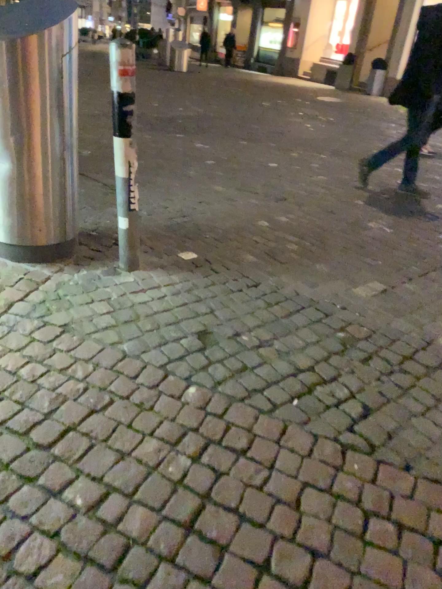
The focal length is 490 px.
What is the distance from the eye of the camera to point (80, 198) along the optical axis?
376cm

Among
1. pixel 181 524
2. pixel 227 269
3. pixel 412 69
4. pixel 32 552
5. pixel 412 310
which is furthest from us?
pixel 412 69

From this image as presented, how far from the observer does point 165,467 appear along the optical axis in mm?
1545

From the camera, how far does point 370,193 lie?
15.0 ft

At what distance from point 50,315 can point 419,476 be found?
64.8 inches

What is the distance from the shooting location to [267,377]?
78.9 inches

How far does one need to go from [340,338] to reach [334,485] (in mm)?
898

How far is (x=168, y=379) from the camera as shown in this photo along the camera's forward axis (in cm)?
192

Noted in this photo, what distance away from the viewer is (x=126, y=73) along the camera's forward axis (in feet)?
7.30

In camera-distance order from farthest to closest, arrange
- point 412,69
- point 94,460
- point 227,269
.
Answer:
point 412,69
point 227,269
point 94,460

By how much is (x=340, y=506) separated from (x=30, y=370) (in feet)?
4.03

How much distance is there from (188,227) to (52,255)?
1.02 metres

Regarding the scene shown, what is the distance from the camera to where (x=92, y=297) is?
94.8 inches

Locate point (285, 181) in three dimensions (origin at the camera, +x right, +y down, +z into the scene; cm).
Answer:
(63, -102, 466)

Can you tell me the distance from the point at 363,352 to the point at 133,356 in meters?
1.05

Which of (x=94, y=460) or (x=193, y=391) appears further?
(x=193, y=391)

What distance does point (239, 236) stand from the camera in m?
3.35

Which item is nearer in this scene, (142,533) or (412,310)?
(142,533)

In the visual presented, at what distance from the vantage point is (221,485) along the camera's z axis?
1504mm

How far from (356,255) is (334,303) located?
74 centimetres

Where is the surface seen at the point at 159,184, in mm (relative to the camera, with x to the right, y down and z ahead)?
(-540, -918, 4277)

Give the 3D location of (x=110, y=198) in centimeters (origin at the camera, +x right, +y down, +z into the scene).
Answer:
(-87, -72, 386)

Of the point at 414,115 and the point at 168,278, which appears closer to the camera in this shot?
the point at 168,278
